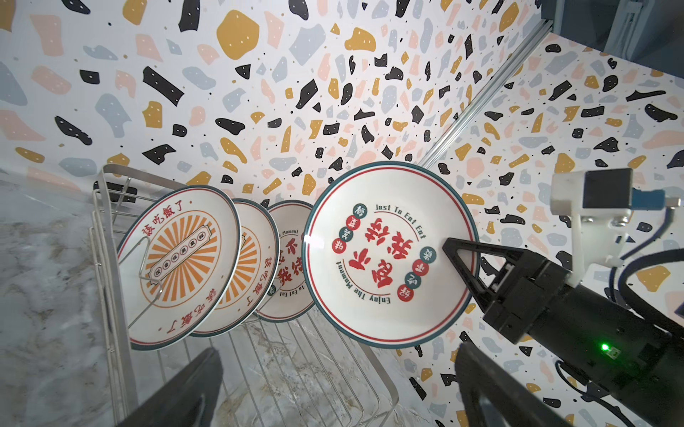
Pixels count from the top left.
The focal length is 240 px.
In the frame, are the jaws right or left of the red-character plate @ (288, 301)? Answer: Right.
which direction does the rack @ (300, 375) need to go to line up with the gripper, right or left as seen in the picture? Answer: Right.
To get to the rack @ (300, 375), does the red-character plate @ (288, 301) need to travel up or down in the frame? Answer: Down.
